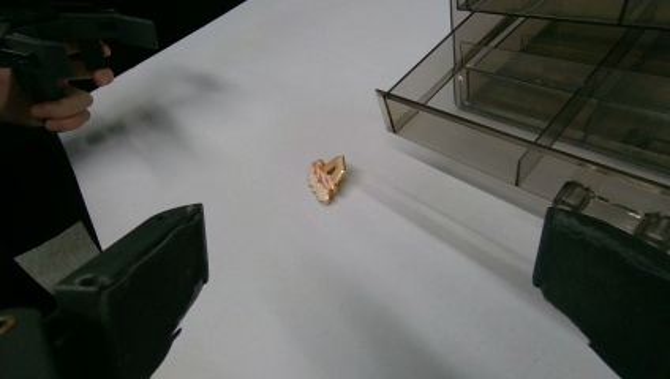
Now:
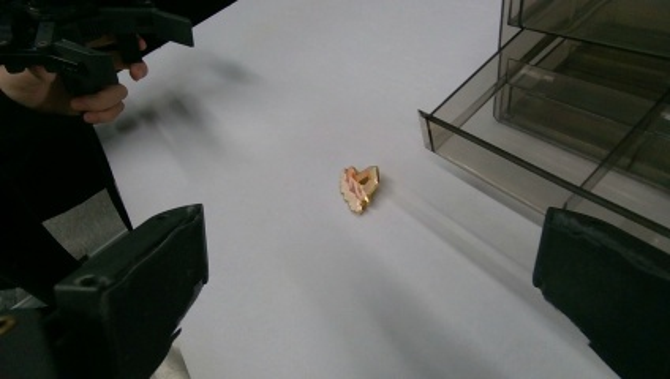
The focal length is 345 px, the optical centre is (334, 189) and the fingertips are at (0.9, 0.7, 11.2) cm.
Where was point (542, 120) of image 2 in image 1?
[502, 105]
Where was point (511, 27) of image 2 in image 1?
[461, 12]
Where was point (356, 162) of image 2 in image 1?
[324, 155]
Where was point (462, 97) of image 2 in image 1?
[419, 76]
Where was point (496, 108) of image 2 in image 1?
[457, 95]
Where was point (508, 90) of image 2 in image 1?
[465, 75]
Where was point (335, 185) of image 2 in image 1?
[304, 178]
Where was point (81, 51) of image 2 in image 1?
[32, 42]
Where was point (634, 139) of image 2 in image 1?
[579, 107]
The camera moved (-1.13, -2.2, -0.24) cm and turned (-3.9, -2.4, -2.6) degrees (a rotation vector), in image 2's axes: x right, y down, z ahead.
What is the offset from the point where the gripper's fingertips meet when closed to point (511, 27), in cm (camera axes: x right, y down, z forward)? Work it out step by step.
In image 1: (461, 12)
Lens distortion: small
Without the rotation = (461, 12) rotated by (3.9, 2.4, 2.6) degrees = (492, -16)
Parallax in y = -16 − 27 = -43 px
Pixels from centre = -16 − 189 = -205 px
Depth = (focal length × move down − pixels from centre × move ahead) / parallax = (345 × (-2.2) − (-205) × (-0.24)) / (-43) = (-759 − 49.2) / (-43) = -808.2 / (-43) = 18.8 cm
Right of the camera = (x − centre x) × depth / focal length = (511 − 334) × 18.8 / 345 = 9.6 cm
Down from the camera = (y − centre y) × depth / focal length = (27 − 189) × 18.8 / 345 = -8.8 cm
From the fingertips = (right, down, depth) − fingertips = (9.6, -8.8, 18.8) − (0.9, 0.7, 11.2) = (8.7, -9.5, 7.6) cm
If I closed now, would that point be between the fingertips? no
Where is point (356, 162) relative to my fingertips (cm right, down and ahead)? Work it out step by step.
In image 1: (324, 155)
Lens distortion: small
Without the rotation = (324, 155) rotated by (3.9, 2.4, 2.6) degrees = (341, 131)
Parallax in y = 131 − 162 = -31 px
Pixels from centre = 131 − 189 = -58 px
Depth = (focal length × move down − pixels from centre × move ahead) / parallax = (345 × (-2.2) − (-58) × (-0.24)) / (-31) = (-759 − 13.92) / (-31) = -772.92 / (-31) = 24.9 cm
Right of the camera = (x − centre x) × depth / focal length = (356 − 334) × 24.9 / 345 = 1.6 cm
Down from the camera = (y − centre y) × depth / focal length = (162 − 189) × 24.9 / 345 = -1.9 cm
From the fingertips = (right, down, depth) − fingertips = (1.6, -1.9, 24.9) − (0.9, 0.7, 11.2) = (0.7, -2.6, 13.7) cm
If I closed now, would that point be between the fingertips? no
